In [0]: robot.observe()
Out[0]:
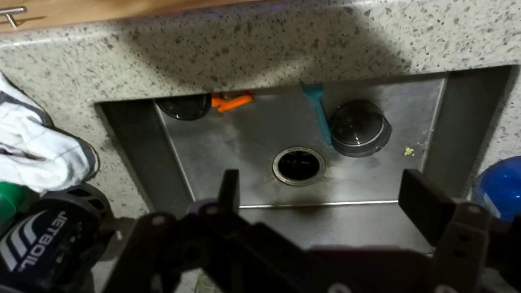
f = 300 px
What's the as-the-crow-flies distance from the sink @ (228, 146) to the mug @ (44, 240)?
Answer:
~34.0 cm
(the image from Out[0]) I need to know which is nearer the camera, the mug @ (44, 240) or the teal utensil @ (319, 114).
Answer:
the mug
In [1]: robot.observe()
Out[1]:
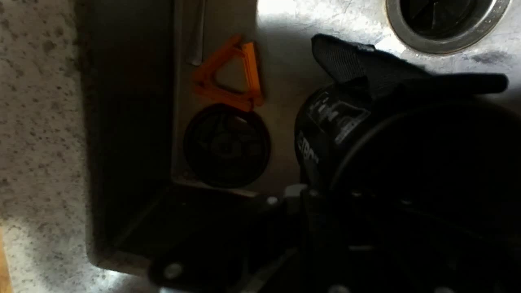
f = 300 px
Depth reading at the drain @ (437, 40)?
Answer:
~30.8 cm
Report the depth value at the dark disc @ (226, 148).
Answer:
~36.5 cm
